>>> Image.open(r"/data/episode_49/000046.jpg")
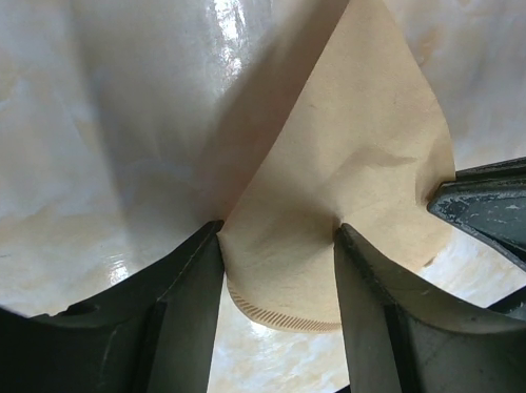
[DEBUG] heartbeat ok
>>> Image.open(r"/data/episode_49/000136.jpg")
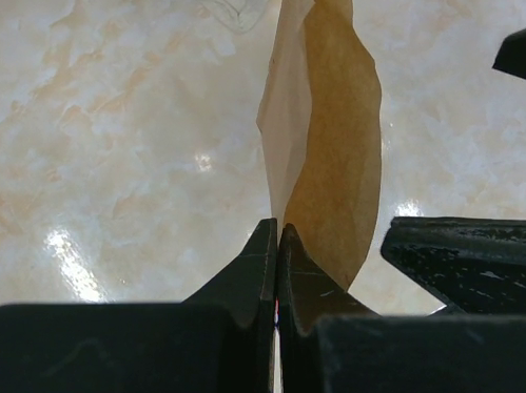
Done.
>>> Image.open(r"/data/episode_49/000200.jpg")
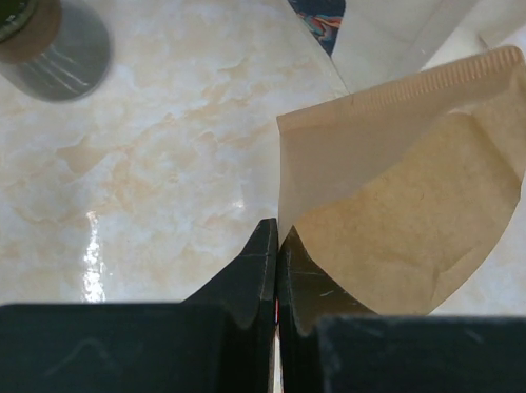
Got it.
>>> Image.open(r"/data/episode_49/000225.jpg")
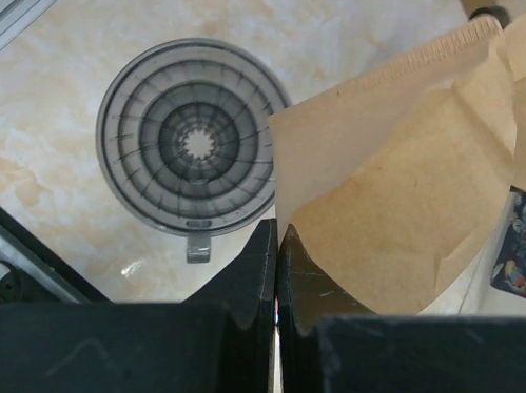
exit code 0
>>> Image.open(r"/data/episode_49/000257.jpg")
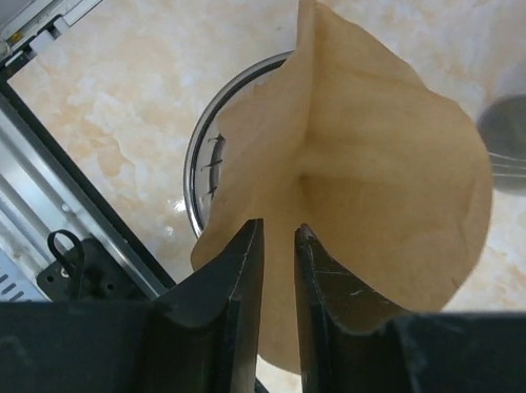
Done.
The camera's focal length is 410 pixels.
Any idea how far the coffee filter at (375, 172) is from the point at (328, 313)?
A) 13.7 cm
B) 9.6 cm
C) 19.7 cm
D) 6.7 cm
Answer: B
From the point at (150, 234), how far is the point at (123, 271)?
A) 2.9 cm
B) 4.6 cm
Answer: B
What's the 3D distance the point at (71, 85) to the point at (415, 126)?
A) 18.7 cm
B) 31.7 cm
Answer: B
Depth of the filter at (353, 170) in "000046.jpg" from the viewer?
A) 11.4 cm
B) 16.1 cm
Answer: B
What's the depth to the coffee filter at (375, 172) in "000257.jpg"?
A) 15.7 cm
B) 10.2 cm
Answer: A
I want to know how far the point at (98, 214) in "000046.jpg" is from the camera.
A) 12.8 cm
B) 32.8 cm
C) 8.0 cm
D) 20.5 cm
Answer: A
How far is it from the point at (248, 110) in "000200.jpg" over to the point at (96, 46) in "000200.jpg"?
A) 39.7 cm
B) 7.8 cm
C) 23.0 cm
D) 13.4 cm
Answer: D
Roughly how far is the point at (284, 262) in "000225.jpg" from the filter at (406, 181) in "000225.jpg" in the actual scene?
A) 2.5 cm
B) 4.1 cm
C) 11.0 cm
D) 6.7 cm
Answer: D
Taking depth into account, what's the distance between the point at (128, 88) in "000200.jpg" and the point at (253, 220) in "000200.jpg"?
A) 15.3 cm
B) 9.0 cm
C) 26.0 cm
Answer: A
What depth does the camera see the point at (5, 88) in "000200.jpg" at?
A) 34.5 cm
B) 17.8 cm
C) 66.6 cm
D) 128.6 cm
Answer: A
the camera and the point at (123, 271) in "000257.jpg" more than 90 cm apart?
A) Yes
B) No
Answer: B
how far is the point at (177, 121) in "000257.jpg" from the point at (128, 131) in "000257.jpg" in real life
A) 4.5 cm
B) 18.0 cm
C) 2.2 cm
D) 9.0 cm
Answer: A
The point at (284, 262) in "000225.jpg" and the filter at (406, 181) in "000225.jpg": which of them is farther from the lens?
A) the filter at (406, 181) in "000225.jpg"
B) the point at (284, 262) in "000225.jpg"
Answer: A
